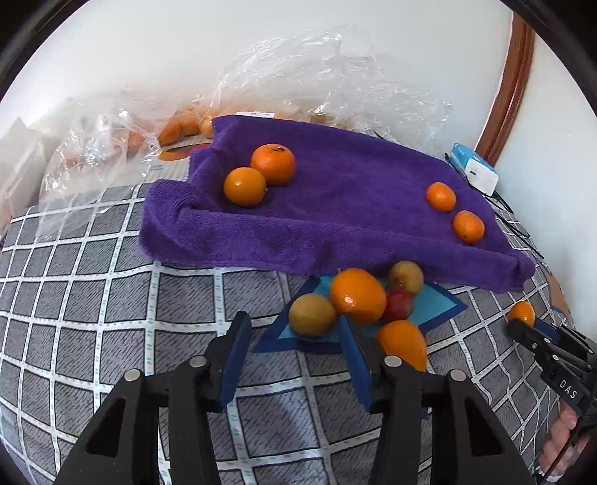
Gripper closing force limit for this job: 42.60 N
Query: depth from camera for the spot at x=242, y=343
Result: ~3.7 inches
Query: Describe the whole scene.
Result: A dark grey cloth with a white grid pattern covers the surface, and a purple towel with orange fruit on it lies toward the back. In front of the towel, a cluster of orange, brownish and red fruit sits on a blue piece, with dark gripper jaws reaching in from below and another gripper at the right. Clear plastic bags, some with orange items inside, lie at the back against a white wall.
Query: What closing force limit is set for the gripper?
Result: 42.60 N
Query: camera to the spot at x=291, y=392 distance pls
Result: ~4.0 inches
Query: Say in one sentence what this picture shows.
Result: A wide-angle view shows a robot gripper over a checked cloth, with oranges and other round fruit lying on a purple towel and a blue patterned piece.
Query: Which of the purple towel near x=336, y=216 and the brownish-green fruit near x=312, y=314 is the camera farther from?
Result: The purple towel
Query: What's the distance from my viewpoint to the spot at x=433, y=340?
Result: ~5.3 inches
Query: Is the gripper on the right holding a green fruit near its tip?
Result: No, the fruit near its tip is orange.
